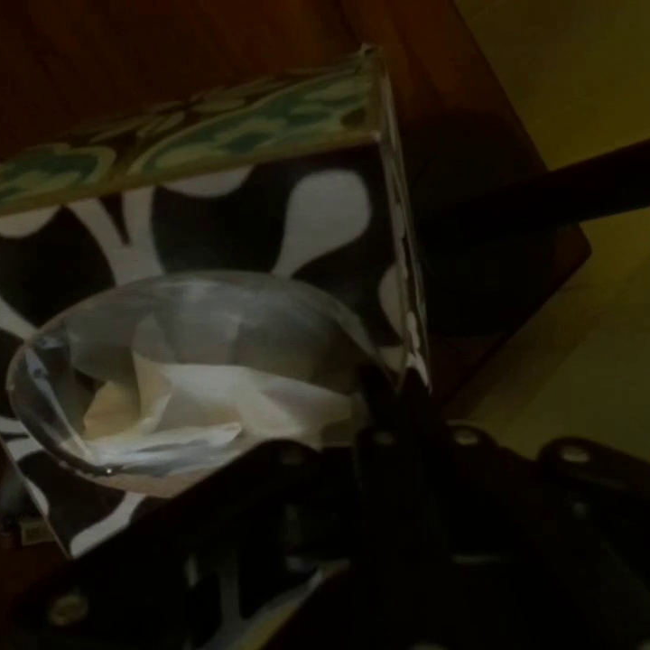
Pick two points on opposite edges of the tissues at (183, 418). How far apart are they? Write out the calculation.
Physical span ~ 5.9 cm
Edges: (88, 407), (320, 434)
Span in pixels = sqrt((320 - 88)**2 + (434 - 407)**2) = 234 px
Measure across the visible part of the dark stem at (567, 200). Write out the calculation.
Physical span ~ 3.3 cm
Edges: (559, 168), (573, 224)
Span in pixels = sqrt((573 - 559)**2 + (224 - 168)**2) = 58 px
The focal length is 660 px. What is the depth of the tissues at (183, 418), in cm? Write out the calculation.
Distance from the camera = focal length * physical span / span in pixels = 660 * 5.9 / 234 = 16.6 cm
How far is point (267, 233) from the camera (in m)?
0.145
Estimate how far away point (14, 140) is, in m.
0.369
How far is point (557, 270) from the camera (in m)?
0.497
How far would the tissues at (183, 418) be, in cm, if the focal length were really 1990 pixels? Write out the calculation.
Distance from the camera = focal length * physical span / span in pixels = 1990 * 5.9 / 234 = 50.2 cm
